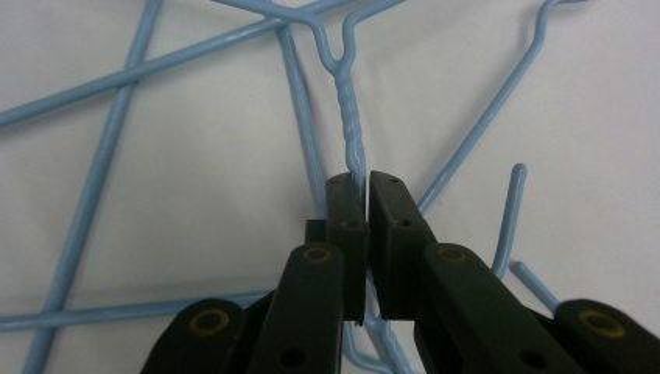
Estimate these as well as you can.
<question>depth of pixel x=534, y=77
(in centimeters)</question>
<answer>~15.6 cm.</answer>
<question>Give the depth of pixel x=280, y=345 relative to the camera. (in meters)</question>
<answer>~0.048 m.</answer>
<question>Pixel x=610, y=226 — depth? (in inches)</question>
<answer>~6.2 in.</answer>
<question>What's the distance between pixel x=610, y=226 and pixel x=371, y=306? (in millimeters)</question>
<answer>~122 mm.</answer>
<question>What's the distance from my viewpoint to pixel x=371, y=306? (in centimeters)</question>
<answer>~12.9 cm.</answer>
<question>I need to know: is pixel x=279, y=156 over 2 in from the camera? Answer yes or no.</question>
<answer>Yes.</answer>
